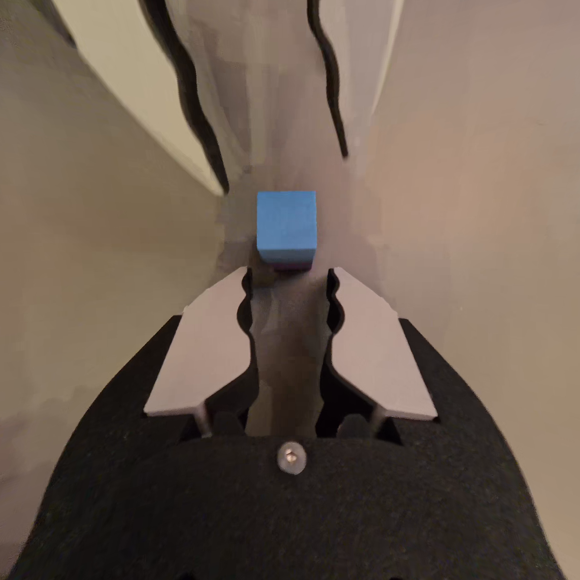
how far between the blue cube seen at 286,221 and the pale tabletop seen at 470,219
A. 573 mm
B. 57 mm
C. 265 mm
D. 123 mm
D
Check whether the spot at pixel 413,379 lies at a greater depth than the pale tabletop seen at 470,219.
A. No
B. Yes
A
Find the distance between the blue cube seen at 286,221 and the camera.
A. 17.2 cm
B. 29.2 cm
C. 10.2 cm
C
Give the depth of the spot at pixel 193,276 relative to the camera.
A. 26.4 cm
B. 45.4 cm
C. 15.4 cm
C
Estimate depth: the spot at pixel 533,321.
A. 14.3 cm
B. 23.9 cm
A
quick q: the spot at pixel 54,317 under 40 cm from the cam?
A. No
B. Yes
B
